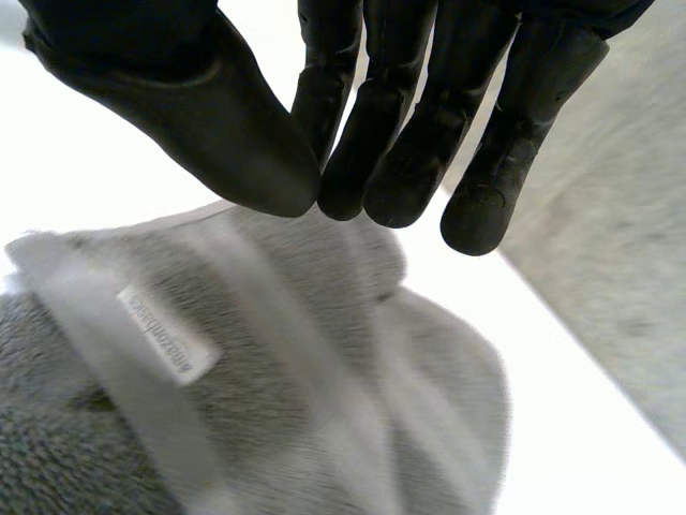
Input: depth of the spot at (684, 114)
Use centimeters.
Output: 51.9 cm
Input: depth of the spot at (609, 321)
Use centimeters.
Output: 57.7 cm
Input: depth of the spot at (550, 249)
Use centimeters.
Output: 62.2 cm
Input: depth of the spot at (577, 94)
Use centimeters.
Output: 59.2 cm
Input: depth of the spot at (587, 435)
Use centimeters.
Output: 42.9 cm
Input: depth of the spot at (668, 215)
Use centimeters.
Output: 53.2 cm
